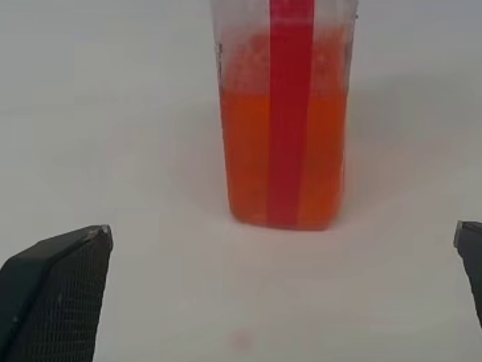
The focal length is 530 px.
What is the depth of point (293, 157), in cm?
17.9
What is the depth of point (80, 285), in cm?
8.7
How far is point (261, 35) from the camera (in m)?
0.156
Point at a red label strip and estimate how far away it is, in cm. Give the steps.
Pixel: (289, 102)
Opposite edges: (271, 51), (312, 50)
Size in pixels = √((312 − 271)² + (51 − 50)²) = 41 px
Actual size ≈ 1.2 cm
Depth = focal length × actual size ÷ size in pixels = 530 × 1.2 ÷ 41 = 15.5 cm
